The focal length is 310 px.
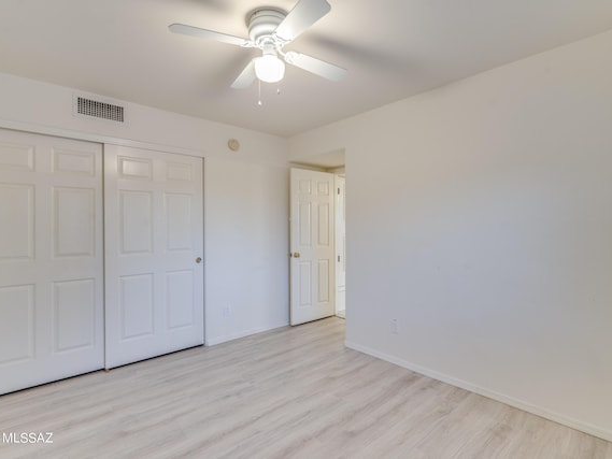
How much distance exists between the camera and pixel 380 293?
3.09 m

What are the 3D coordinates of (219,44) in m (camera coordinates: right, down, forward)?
(-0.55, -1.18, 2.00)

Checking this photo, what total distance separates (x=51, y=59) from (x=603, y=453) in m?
4.25

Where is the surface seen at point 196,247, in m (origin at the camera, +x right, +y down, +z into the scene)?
(-1.18, 0.20, 3.37)

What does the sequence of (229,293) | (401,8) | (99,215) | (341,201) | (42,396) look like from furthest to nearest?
(341,201), (229,293), (99,215), (42,396), (401,8)

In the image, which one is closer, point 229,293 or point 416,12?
point 416,12

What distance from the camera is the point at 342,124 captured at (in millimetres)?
3452

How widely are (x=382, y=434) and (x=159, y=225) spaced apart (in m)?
2.61

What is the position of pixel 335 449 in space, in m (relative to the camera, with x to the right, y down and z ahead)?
(0.17, 1.26, 1.79)

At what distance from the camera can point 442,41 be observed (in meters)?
1.99

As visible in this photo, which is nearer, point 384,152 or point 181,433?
point 181,433

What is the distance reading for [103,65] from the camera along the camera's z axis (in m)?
2.24

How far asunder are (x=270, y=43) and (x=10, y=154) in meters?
2.23

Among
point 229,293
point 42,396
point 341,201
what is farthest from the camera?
point 341,201

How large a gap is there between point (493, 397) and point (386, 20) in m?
2.64

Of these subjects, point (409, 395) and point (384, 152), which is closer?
point (409, 395)

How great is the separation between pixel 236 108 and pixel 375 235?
6.11 feet

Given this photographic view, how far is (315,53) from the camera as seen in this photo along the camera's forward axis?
2.15 metres

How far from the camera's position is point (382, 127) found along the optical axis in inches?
121

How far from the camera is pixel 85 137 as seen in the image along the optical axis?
2.70 metres

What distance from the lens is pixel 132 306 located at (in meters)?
2.97

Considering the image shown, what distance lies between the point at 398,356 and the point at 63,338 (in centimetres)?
292

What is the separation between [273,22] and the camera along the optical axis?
1.71 meters
